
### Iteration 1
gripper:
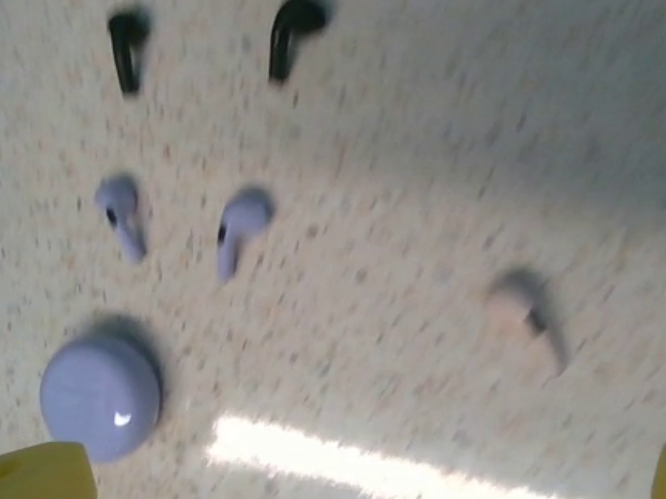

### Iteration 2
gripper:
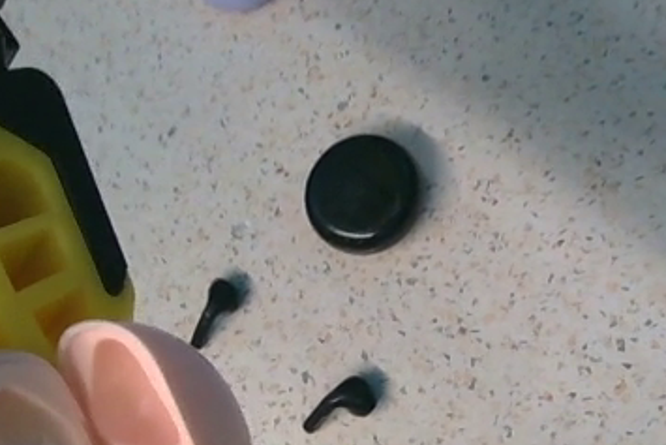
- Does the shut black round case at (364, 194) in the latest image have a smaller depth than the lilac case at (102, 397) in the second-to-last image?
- No.
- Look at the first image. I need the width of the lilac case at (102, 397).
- About 4.8 centimetres.
